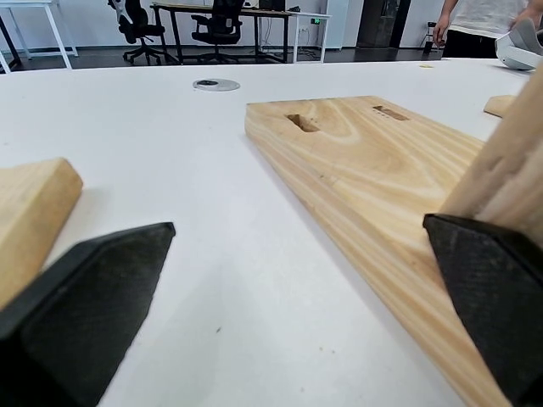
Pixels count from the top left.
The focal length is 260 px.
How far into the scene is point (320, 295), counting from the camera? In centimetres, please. approx. 10.9 cm
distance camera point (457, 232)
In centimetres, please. approx. 7.4 cm
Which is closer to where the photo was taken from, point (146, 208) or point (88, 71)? point (146, 208)
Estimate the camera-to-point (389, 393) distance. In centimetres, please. approx. 8.3 cm
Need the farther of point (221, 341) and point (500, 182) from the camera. point (221, 341)
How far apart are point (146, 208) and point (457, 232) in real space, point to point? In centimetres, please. approx. 14.6 cm
